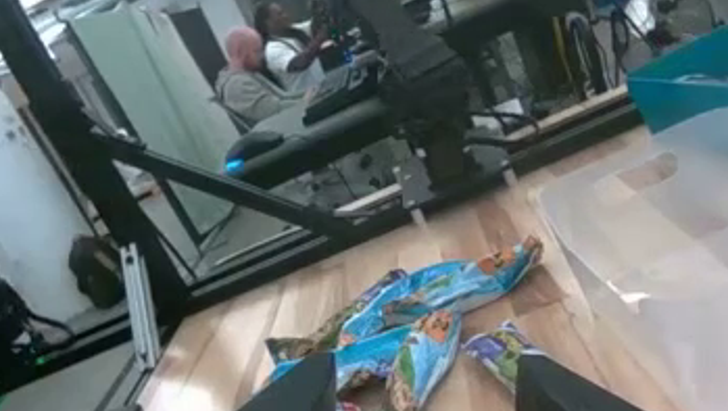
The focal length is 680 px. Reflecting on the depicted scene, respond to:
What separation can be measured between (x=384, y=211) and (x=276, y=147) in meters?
0.53

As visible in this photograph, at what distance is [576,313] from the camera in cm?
44.5

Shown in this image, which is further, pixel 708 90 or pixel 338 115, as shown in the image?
pixel 338 115

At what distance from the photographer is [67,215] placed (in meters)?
3.94

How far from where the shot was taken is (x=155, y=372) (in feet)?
2.24

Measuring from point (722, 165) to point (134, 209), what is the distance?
587 mm

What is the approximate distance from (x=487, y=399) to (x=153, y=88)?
4298 mm

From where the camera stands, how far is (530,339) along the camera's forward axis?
438 mm

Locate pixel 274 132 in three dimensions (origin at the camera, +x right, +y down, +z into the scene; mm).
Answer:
(-170, -136, 1297)

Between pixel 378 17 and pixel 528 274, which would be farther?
pixel 378 17

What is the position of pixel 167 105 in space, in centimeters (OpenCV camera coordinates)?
(-126.7, -64.0, 442.3)

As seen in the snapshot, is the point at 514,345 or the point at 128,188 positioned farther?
the point at 128,188

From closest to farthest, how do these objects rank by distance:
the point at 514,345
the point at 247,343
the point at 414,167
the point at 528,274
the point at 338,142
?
1. the point at 514,345
2. the point at 528,274
3. the point at 247,343
4. the point at 414,167
5. the point at 338,142

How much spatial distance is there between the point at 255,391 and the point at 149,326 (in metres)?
0.23

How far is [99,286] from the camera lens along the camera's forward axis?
3931 mm

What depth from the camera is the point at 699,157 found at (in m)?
0.44

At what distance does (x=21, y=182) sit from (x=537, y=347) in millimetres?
3915

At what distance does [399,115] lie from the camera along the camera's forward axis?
28.52 inches

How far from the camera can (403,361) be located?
42.3 centimetres

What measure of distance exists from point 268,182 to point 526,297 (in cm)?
80.2

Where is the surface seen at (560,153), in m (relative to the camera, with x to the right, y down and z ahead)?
(0.212, -0.055, 0.736)

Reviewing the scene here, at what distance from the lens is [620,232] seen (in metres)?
0.47

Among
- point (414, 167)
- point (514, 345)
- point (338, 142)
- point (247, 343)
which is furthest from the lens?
point (338, 142)
